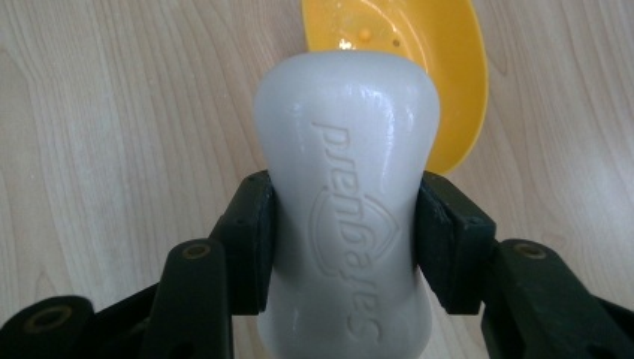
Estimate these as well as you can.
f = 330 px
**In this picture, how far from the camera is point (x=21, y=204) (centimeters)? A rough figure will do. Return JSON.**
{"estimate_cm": 18}

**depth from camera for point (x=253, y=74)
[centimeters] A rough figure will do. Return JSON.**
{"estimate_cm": 19}

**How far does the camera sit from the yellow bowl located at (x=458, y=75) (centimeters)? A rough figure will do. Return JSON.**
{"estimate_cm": 16}

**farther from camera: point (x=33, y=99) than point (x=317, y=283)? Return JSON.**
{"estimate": true}

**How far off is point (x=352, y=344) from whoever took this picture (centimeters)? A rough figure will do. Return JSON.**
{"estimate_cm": 8}

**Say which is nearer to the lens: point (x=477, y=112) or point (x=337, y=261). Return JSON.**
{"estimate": "point (x=337, y=261)"}

